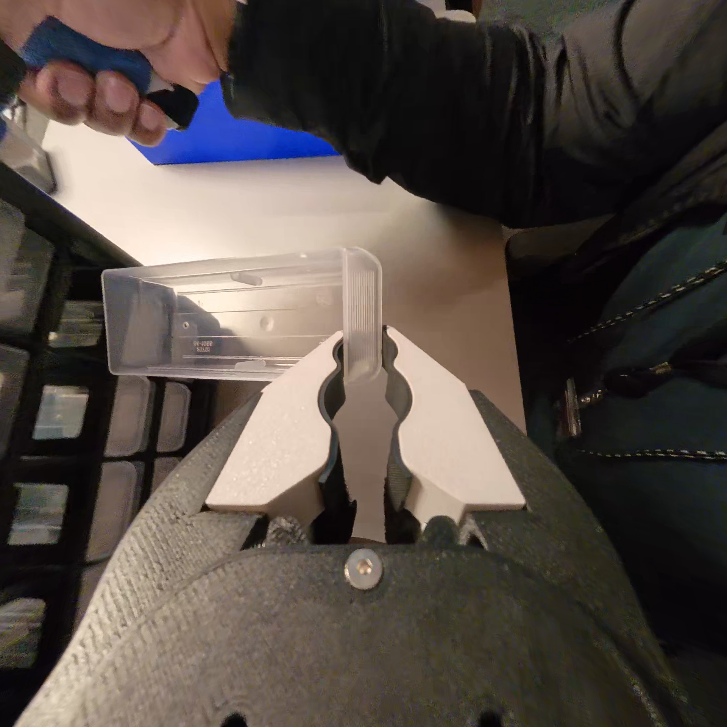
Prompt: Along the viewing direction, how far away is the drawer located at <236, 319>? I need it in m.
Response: Around 0.17 metres

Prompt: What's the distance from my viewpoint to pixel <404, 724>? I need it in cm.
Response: Around 4 centimetres

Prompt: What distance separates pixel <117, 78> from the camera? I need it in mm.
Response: Around 163 millimetres

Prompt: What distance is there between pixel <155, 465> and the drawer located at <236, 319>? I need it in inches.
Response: Around 6 inches

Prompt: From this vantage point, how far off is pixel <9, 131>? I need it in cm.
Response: Around 34 centimetres

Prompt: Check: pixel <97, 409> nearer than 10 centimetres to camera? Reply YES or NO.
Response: NO

